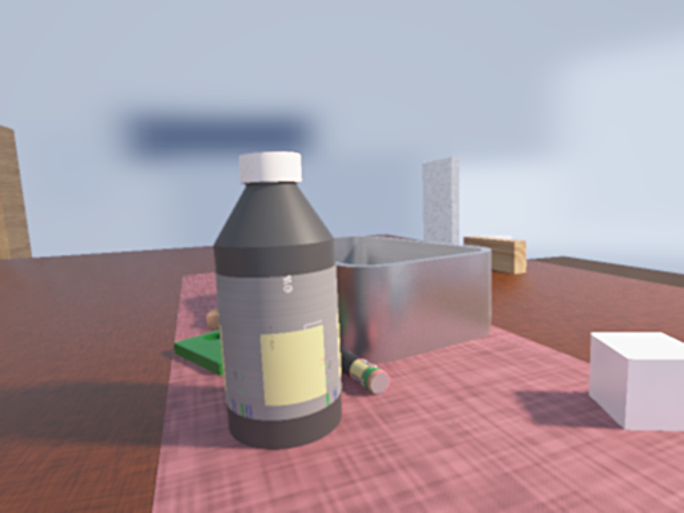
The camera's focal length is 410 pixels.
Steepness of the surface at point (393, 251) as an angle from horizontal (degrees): 90
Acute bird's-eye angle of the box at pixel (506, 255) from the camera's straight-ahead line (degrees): 22
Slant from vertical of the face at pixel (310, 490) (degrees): 90
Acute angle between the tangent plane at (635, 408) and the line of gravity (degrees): 0
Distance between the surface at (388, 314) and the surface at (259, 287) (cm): 12.7
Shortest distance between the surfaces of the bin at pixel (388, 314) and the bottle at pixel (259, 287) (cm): 5.1
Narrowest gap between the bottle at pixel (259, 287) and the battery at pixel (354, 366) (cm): 1.9
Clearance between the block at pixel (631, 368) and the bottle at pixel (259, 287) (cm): 13.8
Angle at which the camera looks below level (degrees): 8
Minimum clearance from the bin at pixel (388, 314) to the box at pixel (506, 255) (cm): 21.6
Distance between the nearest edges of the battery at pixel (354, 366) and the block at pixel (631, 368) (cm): 11.2
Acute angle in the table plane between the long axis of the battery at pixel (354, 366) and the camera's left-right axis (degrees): 60
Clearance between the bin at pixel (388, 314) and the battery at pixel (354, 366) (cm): 0.6
